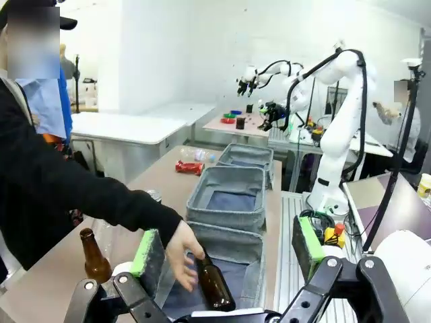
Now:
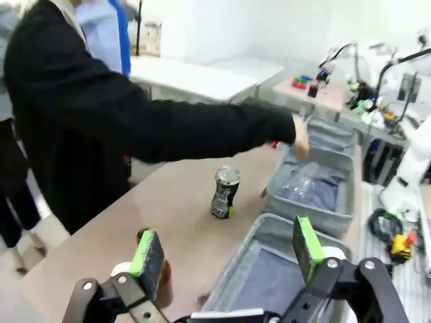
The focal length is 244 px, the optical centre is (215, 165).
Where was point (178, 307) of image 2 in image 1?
hidden
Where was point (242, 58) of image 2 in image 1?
[175, 103]
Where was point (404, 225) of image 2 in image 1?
[335, 220]
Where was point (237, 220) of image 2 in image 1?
hidden
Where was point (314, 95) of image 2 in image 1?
[242, 127]
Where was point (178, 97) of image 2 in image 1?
[117, 147]
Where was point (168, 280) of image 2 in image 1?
[110, 273]
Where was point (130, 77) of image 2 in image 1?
[71, 134]
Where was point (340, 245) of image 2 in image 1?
[252, 235]
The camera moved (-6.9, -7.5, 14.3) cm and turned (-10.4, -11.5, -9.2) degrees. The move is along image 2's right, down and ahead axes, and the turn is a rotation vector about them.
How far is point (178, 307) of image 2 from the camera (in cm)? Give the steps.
Match in image 1: hidden, so can't triangulate
Estimated depth ≈ 38.7 cm
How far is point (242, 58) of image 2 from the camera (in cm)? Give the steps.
Match in image 1: (175, 103)
Lens distortion: too large to triangulate
Estimated depth ≈ 284.8 cm
